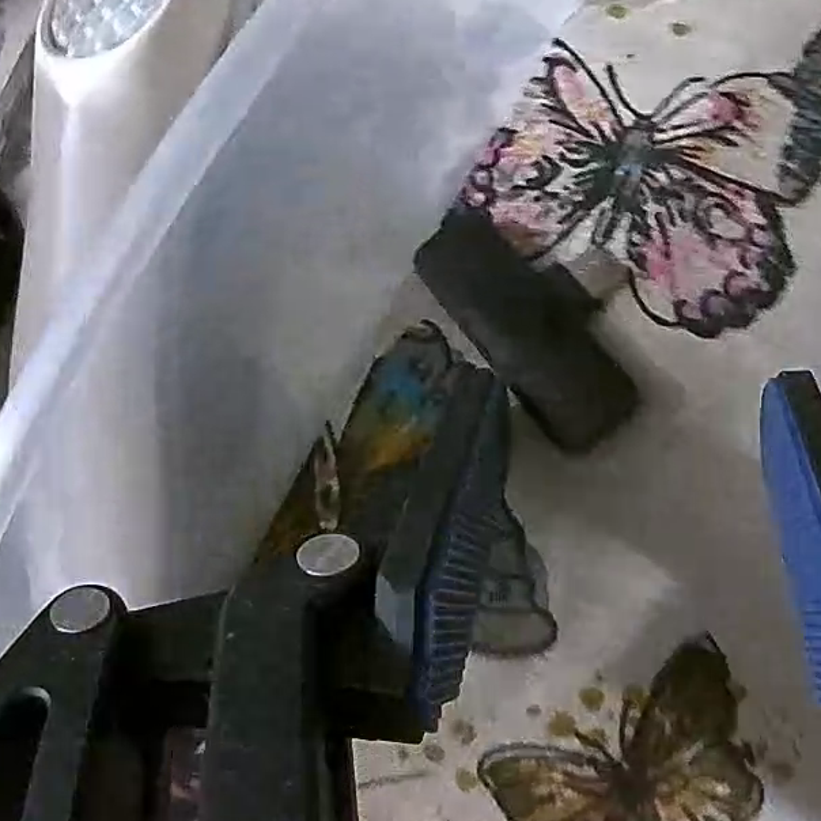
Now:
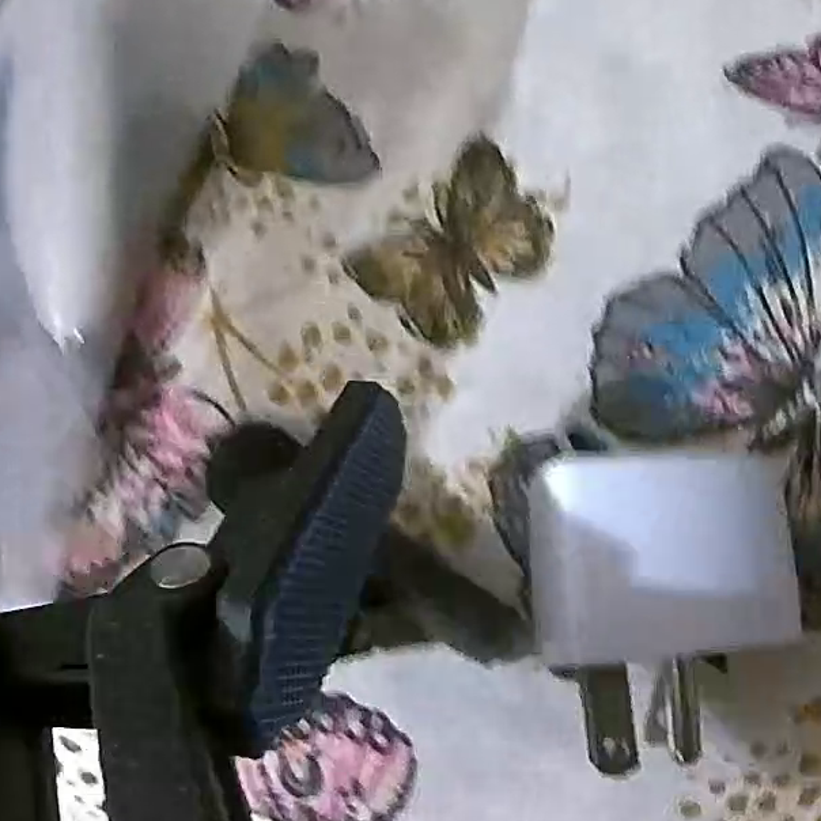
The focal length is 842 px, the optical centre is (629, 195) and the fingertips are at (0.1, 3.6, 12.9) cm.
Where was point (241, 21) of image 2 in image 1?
[388, 252]
